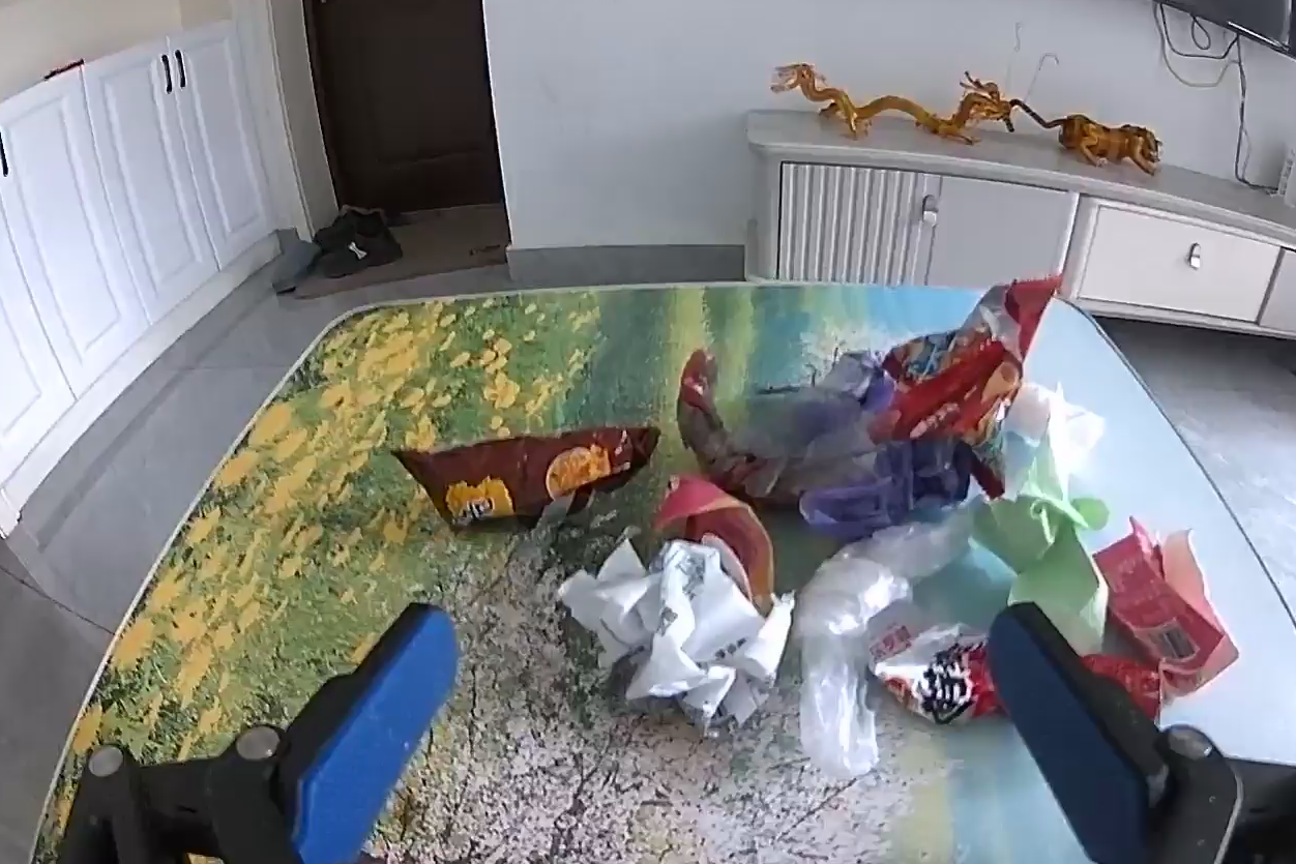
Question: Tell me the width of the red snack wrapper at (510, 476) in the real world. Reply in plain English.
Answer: Around 33 mm, I'd say.

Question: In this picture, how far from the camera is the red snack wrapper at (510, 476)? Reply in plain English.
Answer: 242 mm or so.

